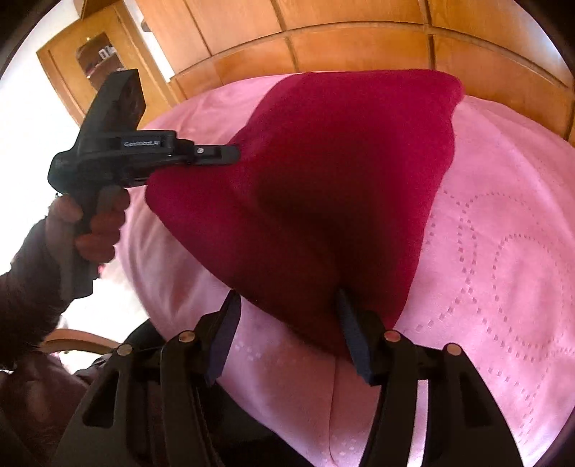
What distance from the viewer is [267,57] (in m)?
0.475

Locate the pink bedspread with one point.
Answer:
[502, 269]

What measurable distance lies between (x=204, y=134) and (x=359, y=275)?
0.348 metres

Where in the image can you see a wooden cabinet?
(90,54)

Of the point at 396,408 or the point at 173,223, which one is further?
the point at 173,223

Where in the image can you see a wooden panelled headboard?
(359, 40)

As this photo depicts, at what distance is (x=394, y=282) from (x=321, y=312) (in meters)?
0.043

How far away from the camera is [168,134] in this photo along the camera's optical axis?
4.75 inches

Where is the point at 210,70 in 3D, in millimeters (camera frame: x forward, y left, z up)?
(614, 291, 644)

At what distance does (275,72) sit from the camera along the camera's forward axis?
0.514 metres

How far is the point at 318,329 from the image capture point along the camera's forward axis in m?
0.111

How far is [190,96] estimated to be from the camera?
80.2 cm

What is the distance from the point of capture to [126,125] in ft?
0.482

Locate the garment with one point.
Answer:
(323, 180)

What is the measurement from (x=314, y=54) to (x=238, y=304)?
595mm

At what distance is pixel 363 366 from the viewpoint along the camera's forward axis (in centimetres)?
6.7

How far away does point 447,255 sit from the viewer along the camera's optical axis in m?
0.116

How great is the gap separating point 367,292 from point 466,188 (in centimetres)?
13.3

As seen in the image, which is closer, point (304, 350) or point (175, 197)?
point (304, 350)

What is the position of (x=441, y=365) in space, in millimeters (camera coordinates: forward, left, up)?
(54, -54, -43)

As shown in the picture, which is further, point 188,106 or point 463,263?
point 188,106
